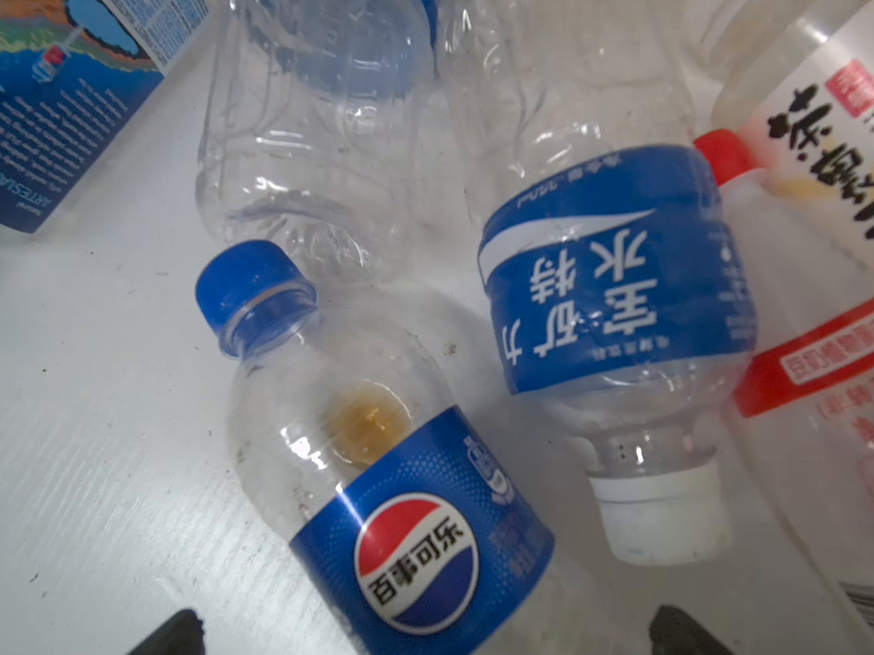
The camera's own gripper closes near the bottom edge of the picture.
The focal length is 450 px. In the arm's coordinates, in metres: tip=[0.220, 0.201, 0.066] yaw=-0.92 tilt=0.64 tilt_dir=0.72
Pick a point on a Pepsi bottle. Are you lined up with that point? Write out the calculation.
Pepsi bottle: at (396, 545)
Going straight down, the gripper lands at: (423, 635)
Error right in the picture ≈ -0.006 m
Error up in the picture ≈ 0.017 m
Picture right, in the arm's axes = (cos(yaw), sin(yaw)) = (cos(-0.92), sin(-0.92)) = (0.606, -0.796)
Picture up, in the arm's axes = (-sin(yaw), cos(yaw)) = (0.796, 0.606)
Move = error right · picture right + error up · picture up = -0.006 · (0.606, -0.796) + 0.017 · (0.796, 0.606) = (0.010, 0.015) m
Target = tip + move = (0.220, 0.201) + (0.010, 0.015) = (0.230, 0.216) m
Length of the move = √(0.010² + 0.015²) = 0.018 m
Lined up (within 0.02 m)? 0.018 < 0.02, so yes
